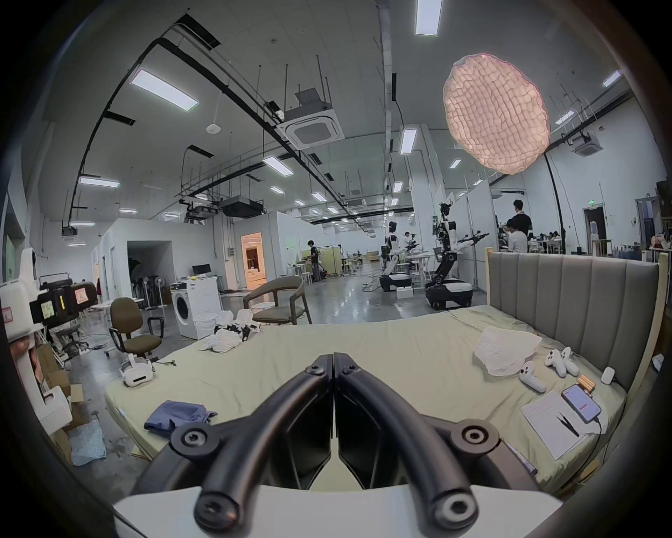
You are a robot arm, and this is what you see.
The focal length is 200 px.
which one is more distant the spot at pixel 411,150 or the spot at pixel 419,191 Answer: spot at pixel 419,191
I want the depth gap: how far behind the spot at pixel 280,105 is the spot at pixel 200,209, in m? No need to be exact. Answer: 2.4
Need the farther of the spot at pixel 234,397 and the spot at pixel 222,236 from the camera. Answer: spot at pixel 222,236
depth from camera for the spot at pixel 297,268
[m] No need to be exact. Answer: 7.7
